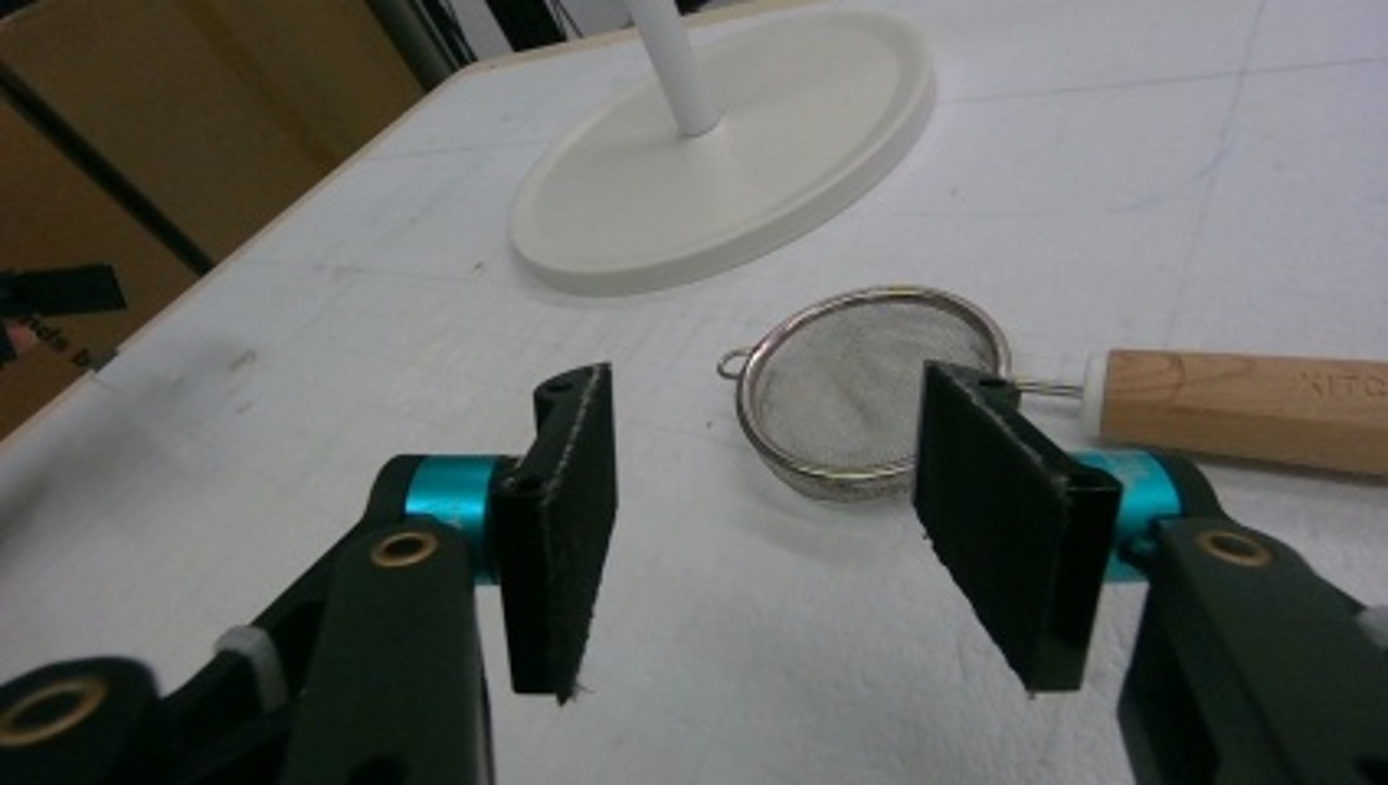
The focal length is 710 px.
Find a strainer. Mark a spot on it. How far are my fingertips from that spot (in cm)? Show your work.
Where the fingertips would meet: pixel (750, 433), depth ≈ 11.2 cm
Strainer: pixel (875, 390), depth ≈ 19.6 cm
Forward = object depth - fingertip depth = 19.6 - 11.2 = 8.4 cm
Right of the fingertips ≈ 4.1 cm
Down from the fingertips ≈ -0.7 cm
Straight-line distance = √(forward² + right² + down²) = √(8.4² + 4.1² + (-0.7)²) = 9.4 cm
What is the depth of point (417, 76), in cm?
193.2
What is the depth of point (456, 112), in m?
0.575
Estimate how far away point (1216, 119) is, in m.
0.216
